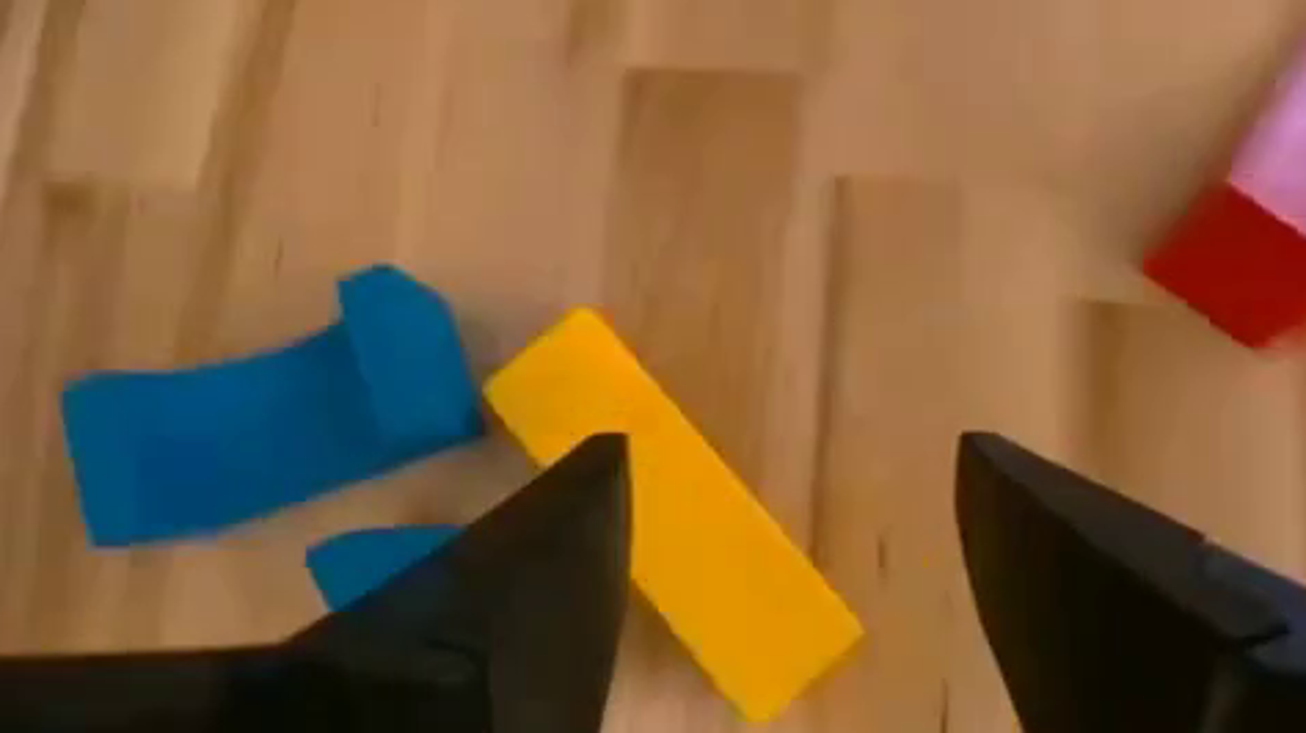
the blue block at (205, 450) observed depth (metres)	0.16
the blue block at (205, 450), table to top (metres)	0.03
